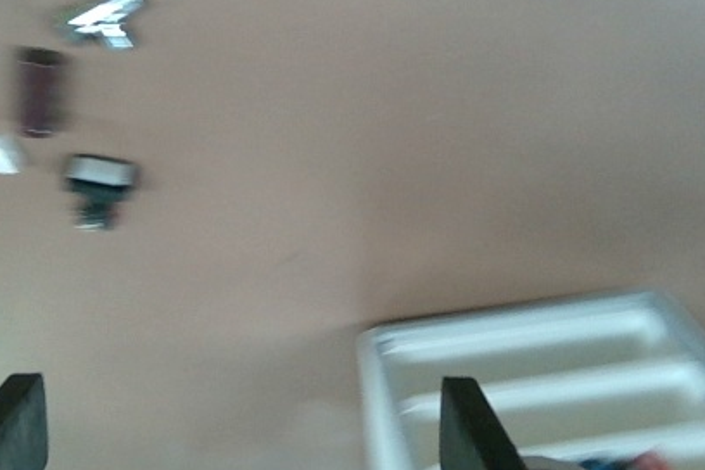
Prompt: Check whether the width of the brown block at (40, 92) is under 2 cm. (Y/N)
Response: N

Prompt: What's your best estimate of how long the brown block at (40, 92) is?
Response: around 6.5 cm

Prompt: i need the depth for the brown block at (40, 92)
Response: around 48.0 cm

